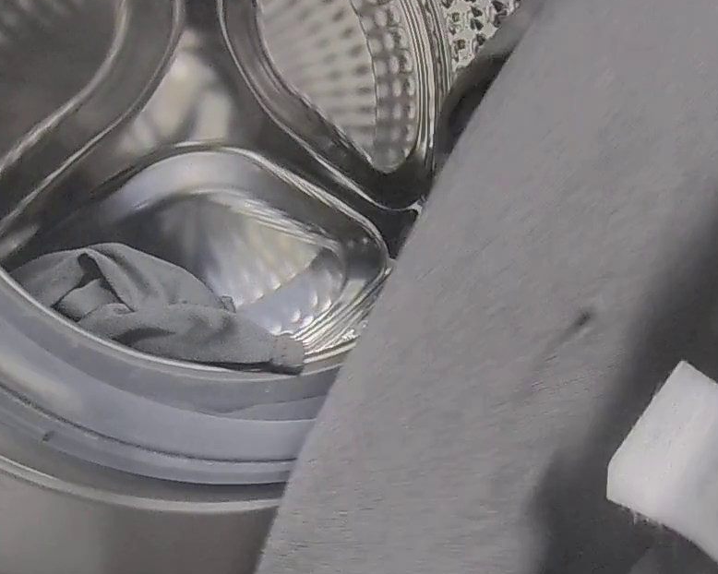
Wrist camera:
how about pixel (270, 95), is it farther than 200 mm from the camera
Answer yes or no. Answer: Yes
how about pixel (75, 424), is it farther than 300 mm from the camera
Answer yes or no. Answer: No
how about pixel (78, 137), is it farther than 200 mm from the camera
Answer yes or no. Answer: Yes
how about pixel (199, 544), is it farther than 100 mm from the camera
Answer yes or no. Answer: Yes
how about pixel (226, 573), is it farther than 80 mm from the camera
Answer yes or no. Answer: Yes
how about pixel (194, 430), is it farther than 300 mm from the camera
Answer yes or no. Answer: No
